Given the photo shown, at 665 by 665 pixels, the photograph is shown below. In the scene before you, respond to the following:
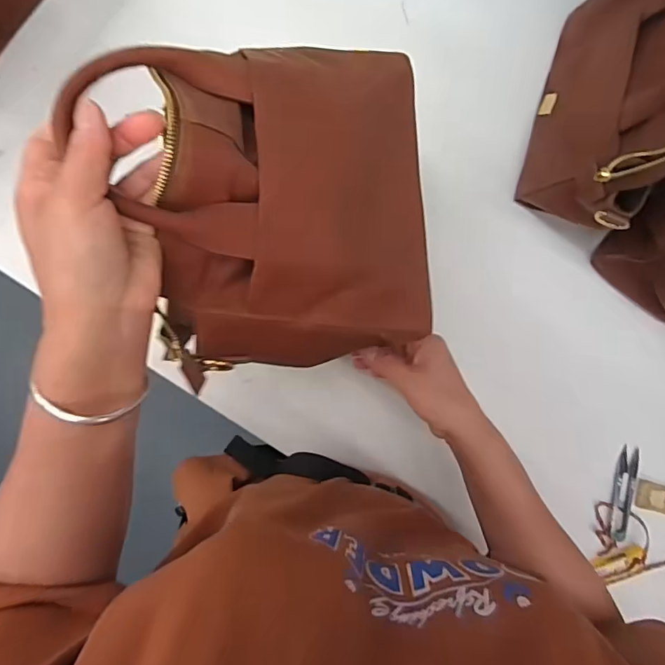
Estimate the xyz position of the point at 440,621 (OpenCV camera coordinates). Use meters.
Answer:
(0.054, 0.143, 0.247)

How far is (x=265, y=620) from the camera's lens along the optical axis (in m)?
0.220

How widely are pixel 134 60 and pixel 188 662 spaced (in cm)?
30.3

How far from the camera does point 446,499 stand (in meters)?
0.535

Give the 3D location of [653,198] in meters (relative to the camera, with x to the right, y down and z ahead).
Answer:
(0.323, -0.135, 0.470)

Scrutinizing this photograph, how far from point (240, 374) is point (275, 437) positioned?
0.081m

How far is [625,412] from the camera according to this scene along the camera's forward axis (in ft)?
1.836

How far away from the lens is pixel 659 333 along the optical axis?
549 mm

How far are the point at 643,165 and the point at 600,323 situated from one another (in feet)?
0.757

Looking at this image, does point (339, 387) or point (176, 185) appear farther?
point (339, 387)

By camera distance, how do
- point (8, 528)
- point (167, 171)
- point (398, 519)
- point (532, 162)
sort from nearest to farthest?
1. point (167, 171)
2. point (8, 528)
3. point (398, 519)
4. point (532, 162)

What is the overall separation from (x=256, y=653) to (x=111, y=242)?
0.657ft

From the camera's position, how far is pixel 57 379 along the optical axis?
268 millimetres

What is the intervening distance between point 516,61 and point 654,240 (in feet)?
0.850

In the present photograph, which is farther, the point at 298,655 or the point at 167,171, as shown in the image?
the point at 167,171

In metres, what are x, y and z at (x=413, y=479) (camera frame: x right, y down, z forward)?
(0.091, 0.162, 0.545)

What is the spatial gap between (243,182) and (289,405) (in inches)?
12.17

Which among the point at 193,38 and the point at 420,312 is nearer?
the point at 420,312

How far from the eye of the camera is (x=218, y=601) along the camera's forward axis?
223 millimetres

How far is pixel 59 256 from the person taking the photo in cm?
24.5

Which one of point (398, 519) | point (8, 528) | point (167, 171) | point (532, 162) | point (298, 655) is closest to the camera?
point (298, 655)

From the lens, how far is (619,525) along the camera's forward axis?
0.545 m

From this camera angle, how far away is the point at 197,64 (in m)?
0.299
